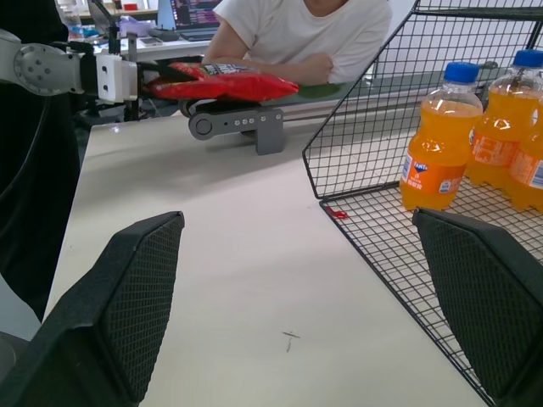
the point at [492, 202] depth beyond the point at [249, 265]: 80 mm
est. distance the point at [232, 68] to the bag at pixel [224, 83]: 58 mm
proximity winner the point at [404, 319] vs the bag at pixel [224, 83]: the point at [404, 319]
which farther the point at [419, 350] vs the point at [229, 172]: the point at [229, 172]
